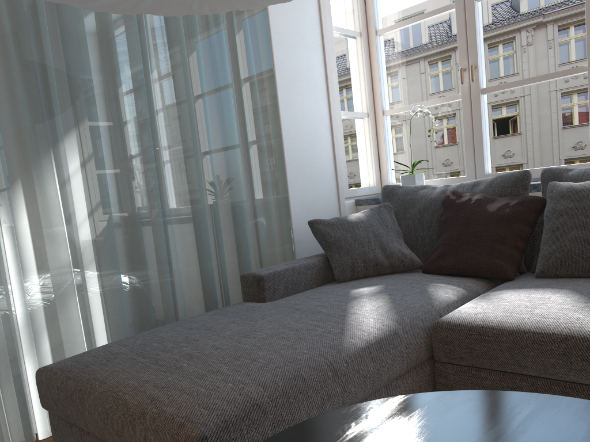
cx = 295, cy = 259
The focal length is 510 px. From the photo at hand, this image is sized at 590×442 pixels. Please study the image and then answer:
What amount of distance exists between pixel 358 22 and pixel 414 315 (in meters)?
21.1

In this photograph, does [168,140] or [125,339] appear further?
[168,140]

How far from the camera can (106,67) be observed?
2139mm

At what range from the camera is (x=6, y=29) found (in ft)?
6.11

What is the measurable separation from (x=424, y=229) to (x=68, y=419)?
1835 millimetres

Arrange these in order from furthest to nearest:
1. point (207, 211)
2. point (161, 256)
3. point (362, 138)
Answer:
point (362, 138)
point (207, 211)
point (161, 256)

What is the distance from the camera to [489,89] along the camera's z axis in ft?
9.85

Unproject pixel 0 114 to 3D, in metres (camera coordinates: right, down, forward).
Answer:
(-1.07, -0.53, 1.85)

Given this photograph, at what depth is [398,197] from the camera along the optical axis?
282cm

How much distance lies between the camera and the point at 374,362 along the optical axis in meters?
1.57

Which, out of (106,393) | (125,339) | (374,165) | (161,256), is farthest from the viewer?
(374,165)

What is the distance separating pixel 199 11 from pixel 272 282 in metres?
1.20

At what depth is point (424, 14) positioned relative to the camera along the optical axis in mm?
3194

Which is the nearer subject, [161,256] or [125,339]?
[125,339]

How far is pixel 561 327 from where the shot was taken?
153 cm

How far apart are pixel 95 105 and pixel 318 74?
4.88 feet

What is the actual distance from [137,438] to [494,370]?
112 cm

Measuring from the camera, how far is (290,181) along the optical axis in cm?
295

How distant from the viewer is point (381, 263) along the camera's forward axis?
2.52 m

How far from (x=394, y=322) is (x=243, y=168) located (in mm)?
1319

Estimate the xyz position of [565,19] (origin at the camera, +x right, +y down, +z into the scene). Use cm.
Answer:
(2683, -2378, 5054)

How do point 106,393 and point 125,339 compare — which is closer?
point 106,393

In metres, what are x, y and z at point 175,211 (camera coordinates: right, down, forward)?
(-0.56, -0.22, 2.39)
